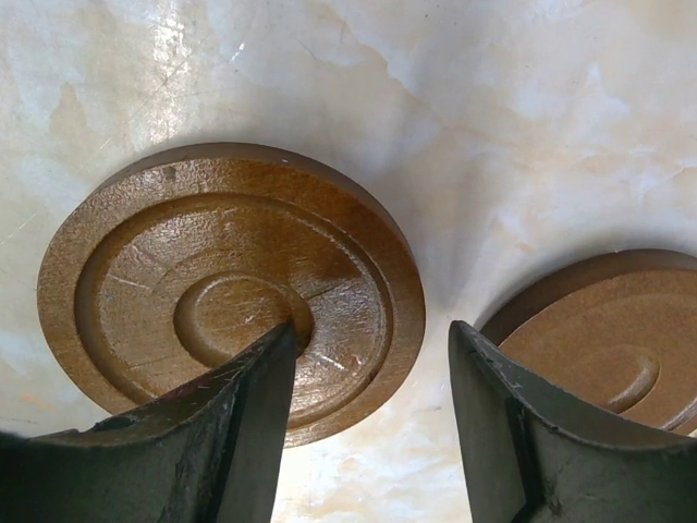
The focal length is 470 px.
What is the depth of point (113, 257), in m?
0.128
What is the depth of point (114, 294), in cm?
13.4
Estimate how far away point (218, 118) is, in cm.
11.7
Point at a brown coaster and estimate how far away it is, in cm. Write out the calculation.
Pixel: (228, 240)
Opposite edges: (46, 252), (423, 323)
Size in pixels = √((423 − 46)² + (323 − 252)²) = 384 px
Actual size ≈ 10.7 cm
Depth = focal length × actual size / size in pixels = 470 × 10.7 / 384 = 13.1 cm
